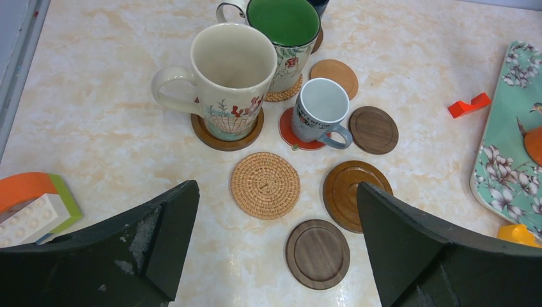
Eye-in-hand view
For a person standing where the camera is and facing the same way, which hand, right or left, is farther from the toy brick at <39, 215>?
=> right
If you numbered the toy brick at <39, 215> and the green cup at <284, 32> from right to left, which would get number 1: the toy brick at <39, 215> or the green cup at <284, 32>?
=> the green cup
